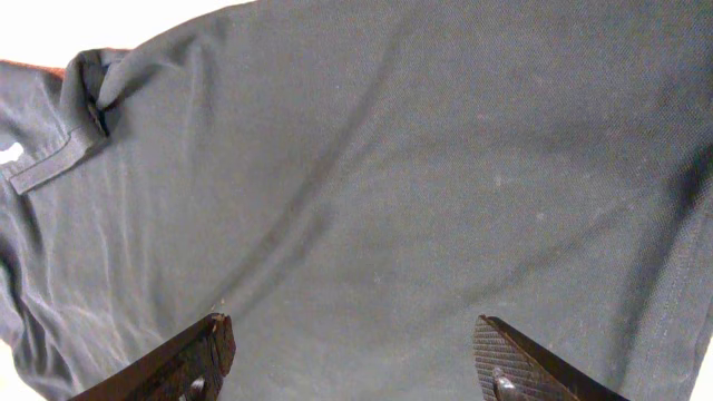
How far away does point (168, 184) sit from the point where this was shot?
27 centimeters, roughly.
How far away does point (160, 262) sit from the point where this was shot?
29 centimeters, roughly.
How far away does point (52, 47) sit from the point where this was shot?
27 centimeters, roughly.
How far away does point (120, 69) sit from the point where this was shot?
25 centimeters, roughly.
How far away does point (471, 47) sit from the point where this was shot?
17 centimeters, roughly.
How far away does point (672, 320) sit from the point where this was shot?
17 centimeters, roughly.
